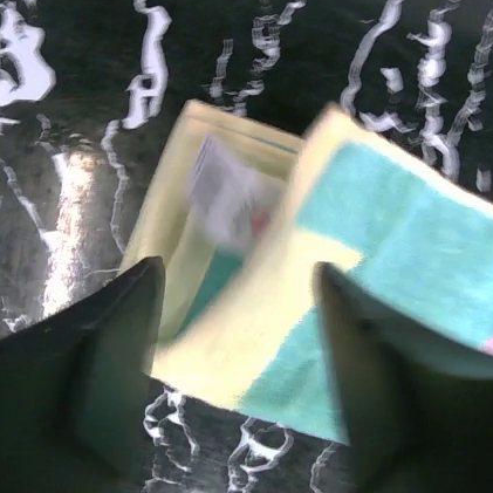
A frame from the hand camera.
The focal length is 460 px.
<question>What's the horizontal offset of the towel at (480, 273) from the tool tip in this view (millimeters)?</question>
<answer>113 millimeters right.</answer>
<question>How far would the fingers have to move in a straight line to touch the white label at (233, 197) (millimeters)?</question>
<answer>Roughly 50 millimeters.</answer>
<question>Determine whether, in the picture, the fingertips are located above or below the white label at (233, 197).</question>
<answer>Below.</answer>
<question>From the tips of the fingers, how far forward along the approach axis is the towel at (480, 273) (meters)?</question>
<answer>Roughly 0.037 meters.</answer>
